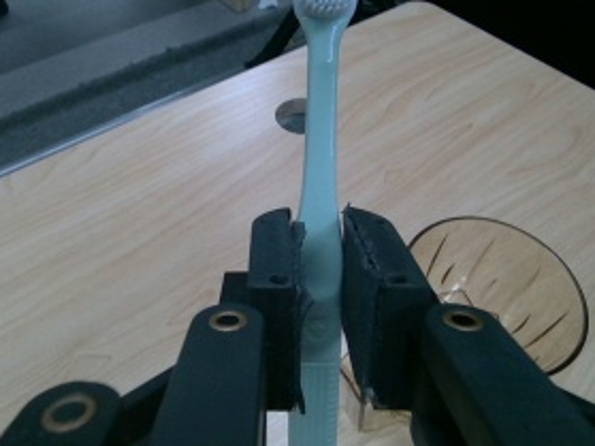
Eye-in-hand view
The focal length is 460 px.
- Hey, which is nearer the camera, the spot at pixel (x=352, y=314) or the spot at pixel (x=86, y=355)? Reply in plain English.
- Going with the spot at pixel (x=352, y=314).
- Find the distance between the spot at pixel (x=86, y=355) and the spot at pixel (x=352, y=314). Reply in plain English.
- Straight line: 23.7 cm.
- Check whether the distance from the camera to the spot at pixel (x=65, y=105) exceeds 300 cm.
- no
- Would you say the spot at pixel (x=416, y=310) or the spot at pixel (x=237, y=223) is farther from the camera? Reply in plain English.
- The spot at pixel (x=237, y=223) is further.
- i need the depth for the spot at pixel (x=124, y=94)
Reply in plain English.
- 139.5 cm or so.
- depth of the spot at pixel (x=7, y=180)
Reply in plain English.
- Approximately 35.5 cm.
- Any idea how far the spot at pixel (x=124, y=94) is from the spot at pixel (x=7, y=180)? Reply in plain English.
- Just about 114.1 cm.
